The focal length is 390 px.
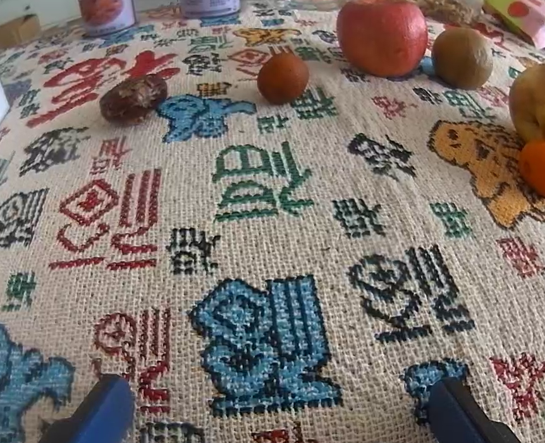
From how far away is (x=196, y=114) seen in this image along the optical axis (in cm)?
22.3

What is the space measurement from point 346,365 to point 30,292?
0.126 m

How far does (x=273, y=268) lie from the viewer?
0.143 meters

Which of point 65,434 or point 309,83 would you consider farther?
point 309,83

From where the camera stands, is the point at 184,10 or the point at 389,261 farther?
the point at 184,10

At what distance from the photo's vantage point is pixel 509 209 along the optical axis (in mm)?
165

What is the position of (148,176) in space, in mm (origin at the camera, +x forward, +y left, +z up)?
(182, 60, 23)

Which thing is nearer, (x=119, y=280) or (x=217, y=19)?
(x=119, y=280)

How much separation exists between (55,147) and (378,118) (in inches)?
7.55

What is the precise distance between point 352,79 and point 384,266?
0.162 m

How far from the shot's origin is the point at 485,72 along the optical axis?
0.793ft

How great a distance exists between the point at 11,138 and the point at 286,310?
0.227 m

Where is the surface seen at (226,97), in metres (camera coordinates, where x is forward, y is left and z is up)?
(0.236, 0.028, 0.078)

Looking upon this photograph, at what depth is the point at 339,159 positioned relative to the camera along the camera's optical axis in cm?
18.8

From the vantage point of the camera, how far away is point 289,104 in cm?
22.9

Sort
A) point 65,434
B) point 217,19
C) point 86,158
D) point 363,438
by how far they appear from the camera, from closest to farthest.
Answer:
point 65,434 < point 363,438 < point 86,158 < point 217,19

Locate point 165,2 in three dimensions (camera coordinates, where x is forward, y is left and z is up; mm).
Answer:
(2278, 707, 1501)

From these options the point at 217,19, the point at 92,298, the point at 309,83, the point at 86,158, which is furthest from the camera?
the point at 217,19

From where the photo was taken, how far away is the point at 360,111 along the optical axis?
8.60 inches

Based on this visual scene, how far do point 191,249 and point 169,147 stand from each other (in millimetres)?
74

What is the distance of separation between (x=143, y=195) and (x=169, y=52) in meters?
0.187

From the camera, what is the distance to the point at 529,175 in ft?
0.566

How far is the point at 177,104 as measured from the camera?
23.3 centimetres
